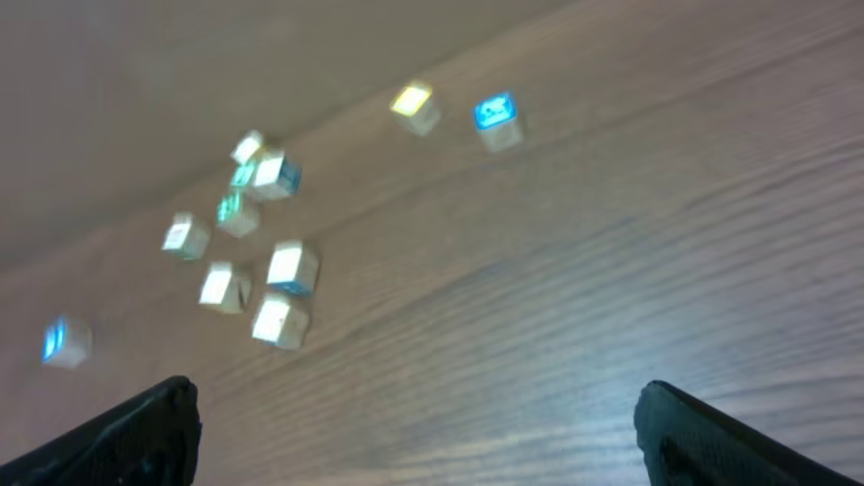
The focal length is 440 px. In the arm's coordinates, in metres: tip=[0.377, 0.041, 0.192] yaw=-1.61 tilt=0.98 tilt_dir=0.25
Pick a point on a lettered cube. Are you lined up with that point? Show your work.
Lettered cube: at (496, 114)
Where the gripper would land if lowered straight down: (562, 448)
Error right in the image ≈ -0.017 m
Error up in the image ≈ 0.245 m
Image right, in the arm's axes = (cos(yaw), sin(yaw)) = (cos(-1.61), sin(-1.61)) = (-0.039, -0.999)
Image up, in the arm's axes = (-sin(yaw), cos(yaw)) = (0.999, -0.039)
Move = error right × image right + error up × image up = -0.017 × (-0.039, -0.999) + 0.245 × (0.999, -0.039) = (0.245, 0.007) m
Goal = tip + move = (0.377, 0.041) + (0.245, 0.007) = (0.622, 0.048) m
Length of the move = √(0.245² + 0.007²) = 0.245 m
Lined up (within 0.02 m)? 0.245 ≥ 0.02, so no
